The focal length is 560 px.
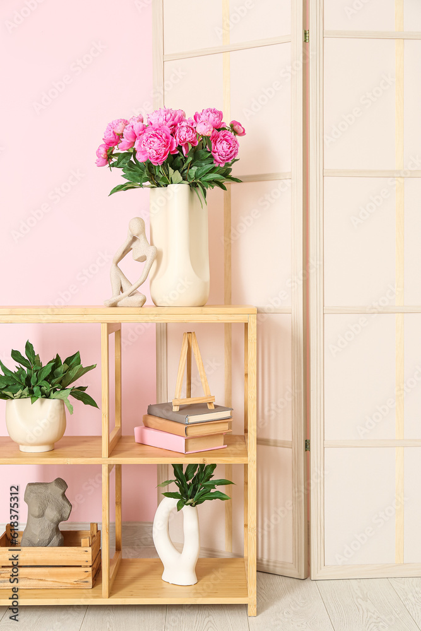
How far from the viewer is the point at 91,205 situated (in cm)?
225

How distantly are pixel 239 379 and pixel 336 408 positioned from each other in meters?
0.36

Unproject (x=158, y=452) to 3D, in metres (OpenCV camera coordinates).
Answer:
(-0.16, 0.43, 1.75)

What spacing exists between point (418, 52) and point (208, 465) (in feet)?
5.11

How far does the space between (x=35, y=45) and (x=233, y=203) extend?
1044 mm

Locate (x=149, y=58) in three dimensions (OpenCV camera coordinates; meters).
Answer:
(-0.24, -1.01, 2.22)

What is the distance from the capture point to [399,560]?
193 centimetres

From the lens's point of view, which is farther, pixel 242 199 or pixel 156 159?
pixel 242 199

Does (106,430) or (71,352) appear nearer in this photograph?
(106,430)

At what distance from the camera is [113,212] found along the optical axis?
225cm

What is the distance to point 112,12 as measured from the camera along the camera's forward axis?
7.29ft

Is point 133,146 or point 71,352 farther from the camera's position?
point 71,352

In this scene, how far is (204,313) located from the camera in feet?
5.55

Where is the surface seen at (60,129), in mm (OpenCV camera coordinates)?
(-597, -742, 2234)

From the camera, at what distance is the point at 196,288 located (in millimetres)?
1778

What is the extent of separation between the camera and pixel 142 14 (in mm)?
2221

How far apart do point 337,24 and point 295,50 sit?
0.17m

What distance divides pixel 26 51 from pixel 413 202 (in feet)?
5.24

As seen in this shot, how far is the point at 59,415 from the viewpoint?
177 cm

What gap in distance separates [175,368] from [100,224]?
662 mm

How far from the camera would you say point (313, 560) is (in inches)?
75.7
